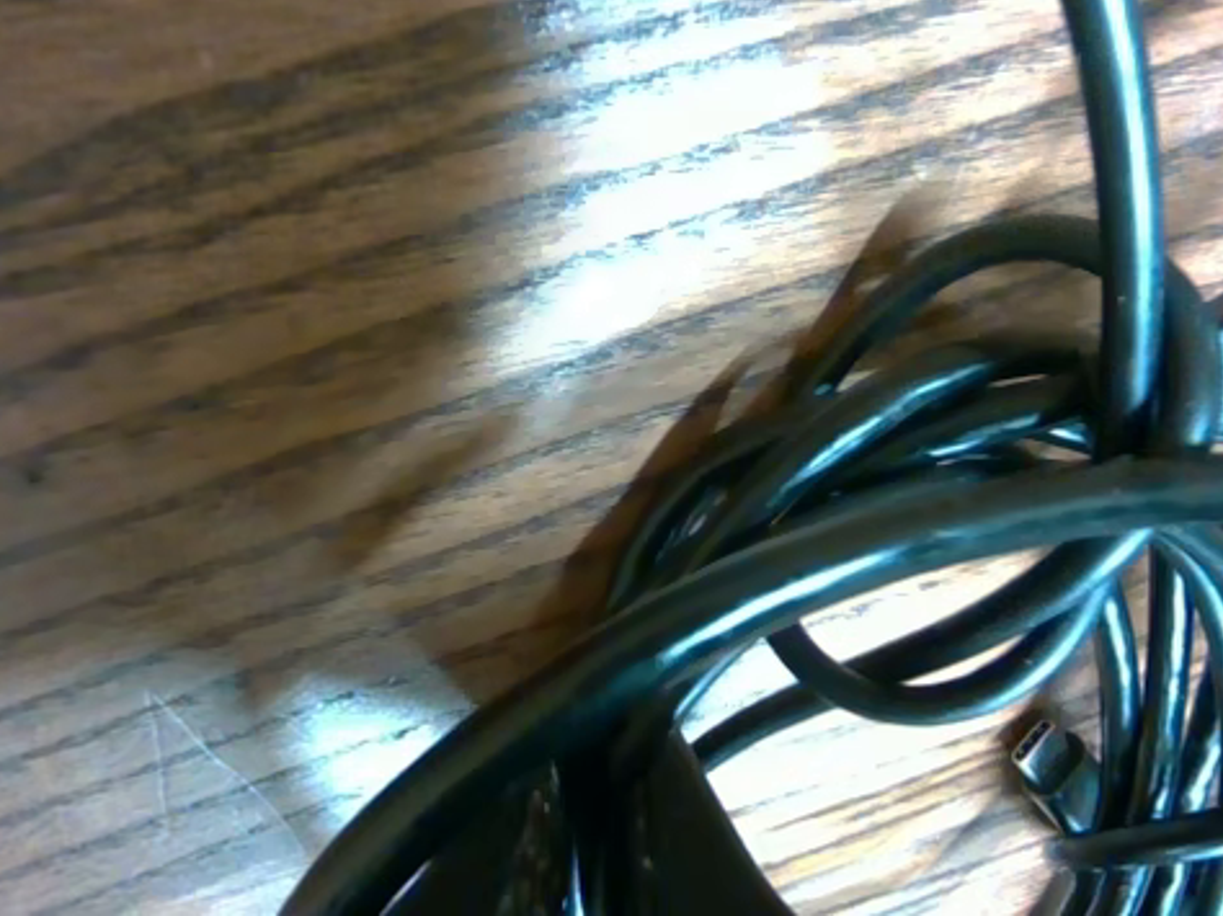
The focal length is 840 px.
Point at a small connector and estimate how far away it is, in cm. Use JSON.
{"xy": [1056, 765], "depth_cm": 12.7}
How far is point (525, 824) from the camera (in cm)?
6.6
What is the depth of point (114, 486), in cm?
7.2
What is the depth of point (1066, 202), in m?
0.087
